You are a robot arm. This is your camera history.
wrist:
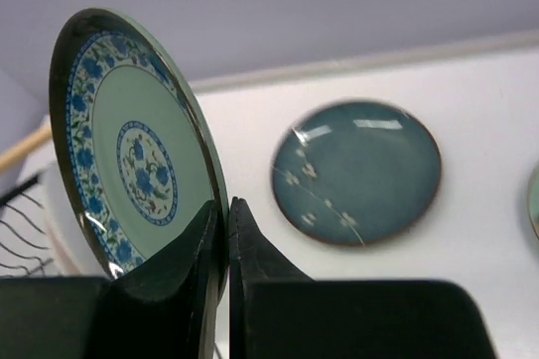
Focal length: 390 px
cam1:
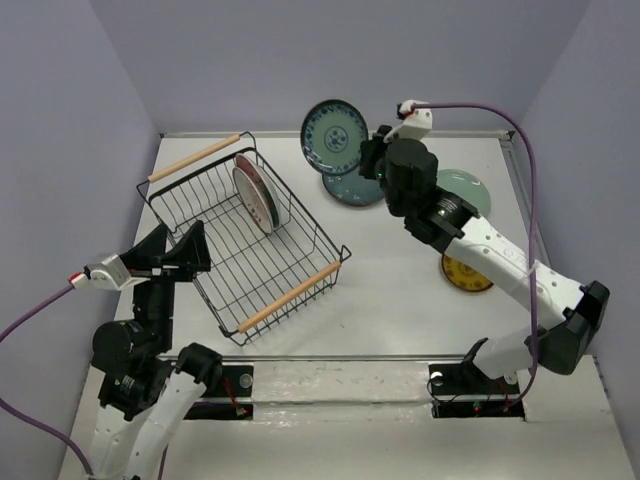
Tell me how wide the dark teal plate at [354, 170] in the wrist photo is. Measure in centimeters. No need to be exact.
21
